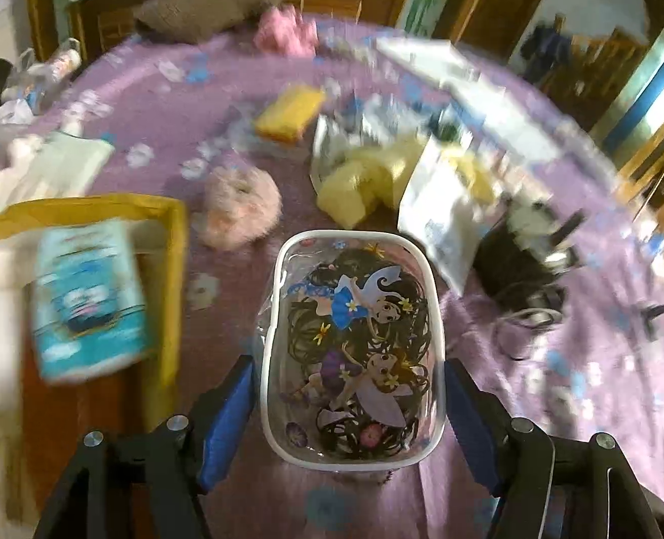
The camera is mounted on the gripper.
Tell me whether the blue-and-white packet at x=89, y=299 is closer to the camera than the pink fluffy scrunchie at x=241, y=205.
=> yes
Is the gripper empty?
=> No, it's holding a container.
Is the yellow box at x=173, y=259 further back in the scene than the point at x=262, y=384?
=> yes
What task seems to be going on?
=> The gripper seems to be picking up or moving a fairy-decorated container.
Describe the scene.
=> A cluttered surface is covered with a purple cloth patterned with pale flowers. A gripper holds a clear container decorated with fairies, with a yellow-edged tray to the left holding a teal and white packet. Fluffy pink items, crumpled wrappers and a small dark device with a cord lie around.
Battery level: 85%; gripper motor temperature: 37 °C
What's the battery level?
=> 85%
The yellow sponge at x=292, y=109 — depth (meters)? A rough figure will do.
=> 0.22 m
